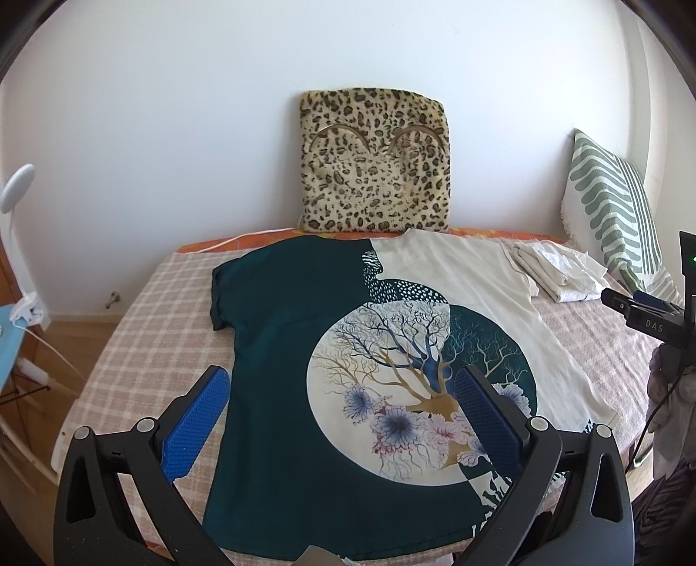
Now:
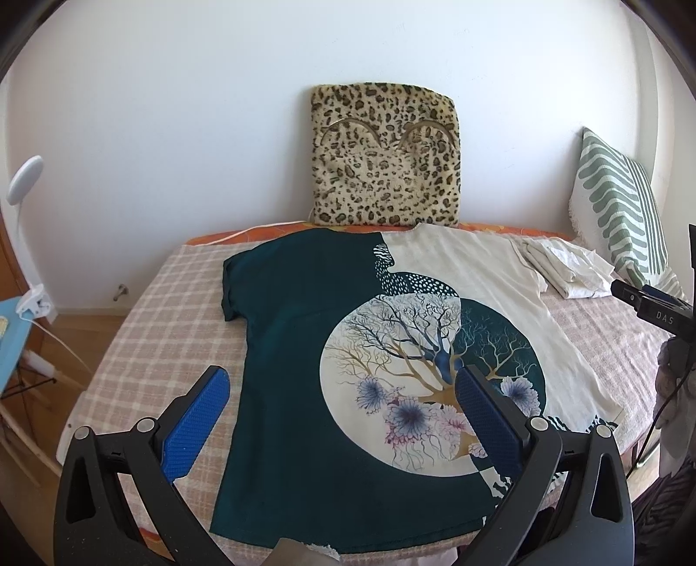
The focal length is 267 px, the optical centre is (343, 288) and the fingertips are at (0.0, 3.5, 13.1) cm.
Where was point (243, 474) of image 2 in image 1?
[231, 483]
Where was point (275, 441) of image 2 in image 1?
[263, 450]
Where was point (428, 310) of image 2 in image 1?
[417, 317]
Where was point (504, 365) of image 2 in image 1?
[494, 372]
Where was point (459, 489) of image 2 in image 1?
[447, 498]
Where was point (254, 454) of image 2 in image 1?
[242, 464]
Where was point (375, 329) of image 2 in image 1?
[363, 338]
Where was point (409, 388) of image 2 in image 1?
[397, 397]
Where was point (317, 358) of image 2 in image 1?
[304, 367]
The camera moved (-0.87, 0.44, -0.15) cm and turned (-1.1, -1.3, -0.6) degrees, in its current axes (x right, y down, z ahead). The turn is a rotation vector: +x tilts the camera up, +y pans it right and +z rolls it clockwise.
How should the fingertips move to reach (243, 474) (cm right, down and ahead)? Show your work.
In image 1: (231, 483)
Lens distortion: too large to triangulate
Depth ≈ 18.6 cm
Right of the camera ≈ -9.1 cm
Down from the camera ≈ 17.0 cm
Offset = (right, down, depth) - fingertips = (-9.1, 17.0, 18.6) - (0.0, 3.5, 13.1) = (-9.1, 13.5, 5.5) cm
Is that point where the fingertips would close? no
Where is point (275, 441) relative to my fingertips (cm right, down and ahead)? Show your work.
In image 1: (263, 450)
Lens distortion: too large to triangulate
Depth ≈ 21.8 cm
Right of the camera ≈ -6.5 cm
Down from the camera ≈ 14.6 cm
Offset = (right, down, depth) - fingertips = (-6.5, 14.6, 21.8) - (0.0, 3.5, 13.1) = (-6.5, 11.1, 8.7) cm
Is that point where the fingertips would close? no
